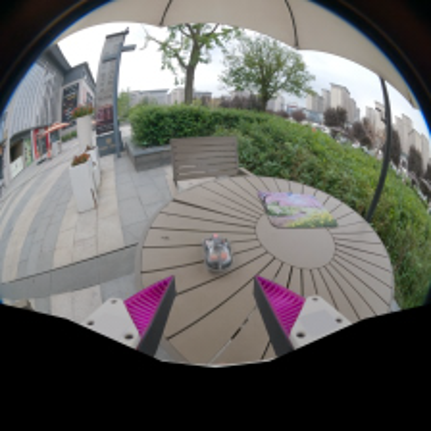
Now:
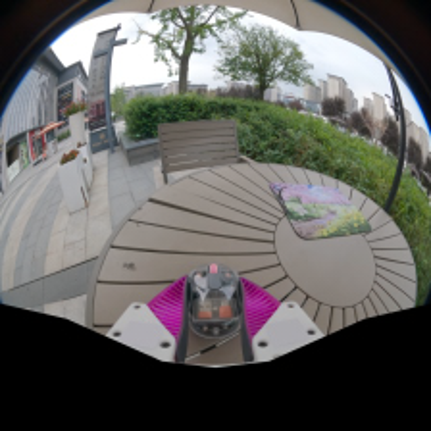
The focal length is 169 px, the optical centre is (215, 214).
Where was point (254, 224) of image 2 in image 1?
[244, 217]
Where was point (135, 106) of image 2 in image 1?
[143, 115]
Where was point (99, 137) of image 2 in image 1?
[105, 141]
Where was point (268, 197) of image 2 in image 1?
[255, 201]
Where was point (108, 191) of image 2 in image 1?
[117, 194]
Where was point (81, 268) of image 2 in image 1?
[92, 262]
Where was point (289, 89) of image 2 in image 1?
[292, 99]
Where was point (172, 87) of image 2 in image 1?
[176, 94]
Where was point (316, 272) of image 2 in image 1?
[282, 246]
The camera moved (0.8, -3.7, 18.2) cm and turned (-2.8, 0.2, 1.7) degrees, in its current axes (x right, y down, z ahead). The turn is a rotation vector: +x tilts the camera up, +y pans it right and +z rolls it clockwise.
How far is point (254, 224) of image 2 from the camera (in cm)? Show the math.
Same point in image 1: (244, 217)
Lens distortion: small
Corrected for the turn = (244, 217) rotated by (2.8, -0.2, -1.7) degrees = (243, 208)
Parallax in y = 208 − 224 = -16 px
Pixels from centre = 208 − 214 = -6 px
Depth = (focal length × move down − pixels from centre × move ahead) ÷ parallax = (169 × (-3.7) − (-6) × 18.2) ÷ (-16) = (-625.3 − (-109.2)) ÷ (-16) = -516.1 ÷ (-16) = 32.3 cm
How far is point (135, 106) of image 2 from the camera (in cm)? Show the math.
Same point in image 1: (143, 115)
Lens distortion: too large to triangulate
Depth ≈ 242.2 cm
